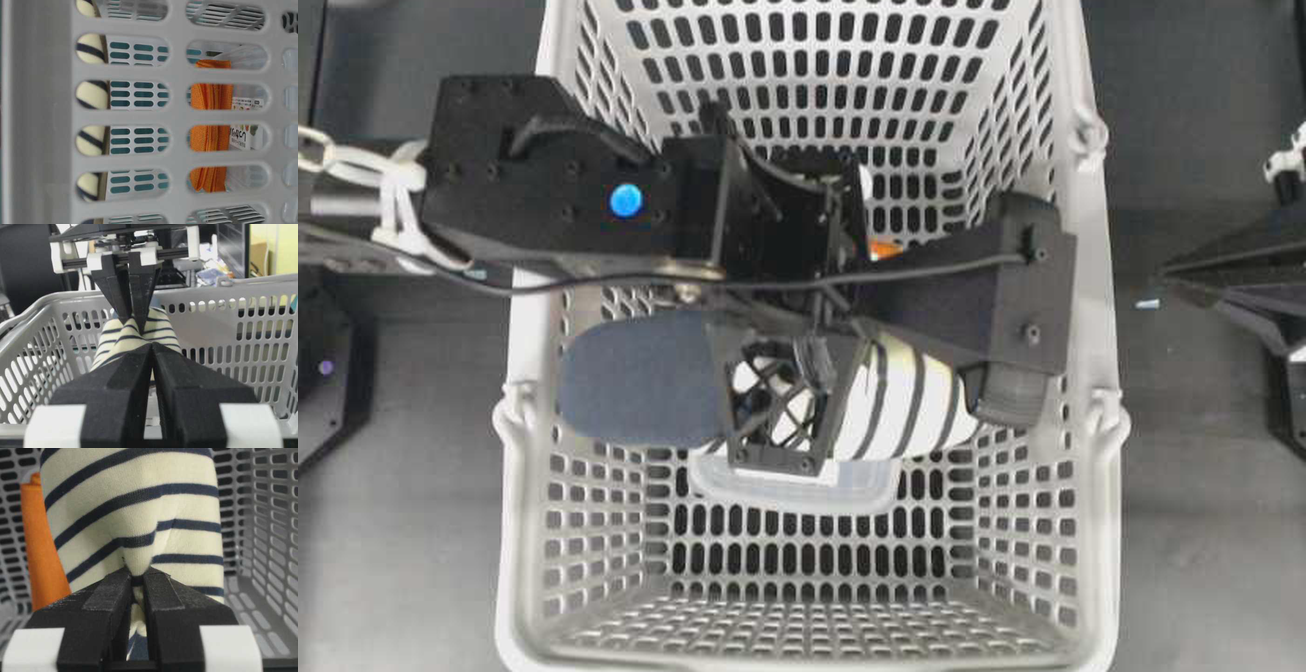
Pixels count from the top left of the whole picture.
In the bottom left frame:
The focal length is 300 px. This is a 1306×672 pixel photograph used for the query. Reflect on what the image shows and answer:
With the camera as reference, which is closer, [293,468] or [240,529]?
[293,468]

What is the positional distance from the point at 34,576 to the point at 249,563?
29.7 cm

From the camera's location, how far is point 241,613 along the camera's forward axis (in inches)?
15.08

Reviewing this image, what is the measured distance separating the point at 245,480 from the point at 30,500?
27.5 centimetres

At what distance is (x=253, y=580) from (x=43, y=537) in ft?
0.961

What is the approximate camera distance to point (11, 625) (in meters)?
0.433

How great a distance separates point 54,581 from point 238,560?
0.873ft

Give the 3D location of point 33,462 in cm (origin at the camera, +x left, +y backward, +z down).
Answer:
(14.8, -39.8, -12.8)

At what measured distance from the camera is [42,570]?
323 mm

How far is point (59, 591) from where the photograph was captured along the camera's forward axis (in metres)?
0.331

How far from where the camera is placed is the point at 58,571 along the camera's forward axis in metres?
0.326

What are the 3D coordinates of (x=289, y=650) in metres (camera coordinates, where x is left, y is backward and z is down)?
(-0.156, -0.317, 0.099)

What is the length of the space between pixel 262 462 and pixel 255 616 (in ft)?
0.625

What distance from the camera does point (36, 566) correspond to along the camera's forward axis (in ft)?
1.057

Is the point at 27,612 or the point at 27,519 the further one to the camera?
the point at 27,612

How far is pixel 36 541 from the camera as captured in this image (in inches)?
12.43

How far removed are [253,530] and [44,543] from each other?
27.3 cm

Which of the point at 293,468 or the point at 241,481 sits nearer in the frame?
the point at 293,468

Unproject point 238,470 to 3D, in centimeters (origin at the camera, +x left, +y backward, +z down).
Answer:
(-12.9, -40.4, -11.9)

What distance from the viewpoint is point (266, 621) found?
14.17 inches

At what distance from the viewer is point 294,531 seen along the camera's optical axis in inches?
12.21
